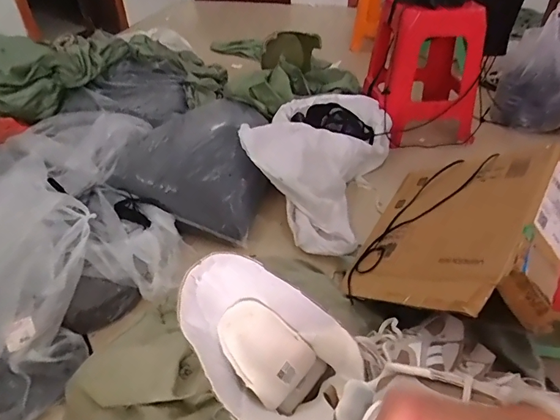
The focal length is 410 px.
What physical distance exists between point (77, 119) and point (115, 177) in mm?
418

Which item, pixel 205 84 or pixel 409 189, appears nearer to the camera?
pixel 409 189

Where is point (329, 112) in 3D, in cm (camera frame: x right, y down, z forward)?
(19.0, -37.2, 156.7)

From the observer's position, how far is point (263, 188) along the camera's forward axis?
4.274ft

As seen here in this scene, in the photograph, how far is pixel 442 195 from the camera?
2.997 feet

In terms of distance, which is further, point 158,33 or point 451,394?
point 158,33

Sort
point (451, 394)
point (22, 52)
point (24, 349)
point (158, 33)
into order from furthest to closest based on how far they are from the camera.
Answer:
point (158, 33) → point (22, 52) → point (24, 349) → point (451, 394)

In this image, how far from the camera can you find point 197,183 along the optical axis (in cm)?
123.7

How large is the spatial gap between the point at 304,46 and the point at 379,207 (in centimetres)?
102.7

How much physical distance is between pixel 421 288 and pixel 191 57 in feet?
5.71

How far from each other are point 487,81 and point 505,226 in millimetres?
1368

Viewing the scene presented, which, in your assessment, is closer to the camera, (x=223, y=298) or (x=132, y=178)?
(x=223, y=298)

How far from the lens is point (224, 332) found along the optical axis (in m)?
0.51

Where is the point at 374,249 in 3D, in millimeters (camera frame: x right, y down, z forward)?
(215, 90, 929)

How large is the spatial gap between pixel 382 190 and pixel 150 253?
774 millimetres

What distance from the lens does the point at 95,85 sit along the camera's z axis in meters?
1.67

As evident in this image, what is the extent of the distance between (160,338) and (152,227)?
0.48 m

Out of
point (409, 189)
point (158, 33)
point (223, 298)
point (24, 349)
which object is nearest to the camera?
point (223, 298)

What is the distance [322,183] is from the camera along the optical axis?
1316 millimetres

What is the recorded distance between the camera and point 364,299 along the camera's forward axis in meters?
0.82

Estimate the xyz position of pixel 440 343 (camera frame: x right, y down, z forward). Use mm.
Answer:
(279, 231, 701)

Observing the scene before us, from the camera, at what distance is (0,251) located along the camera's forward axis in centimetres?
92.0

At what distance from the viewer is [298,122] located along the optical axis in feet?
4.80
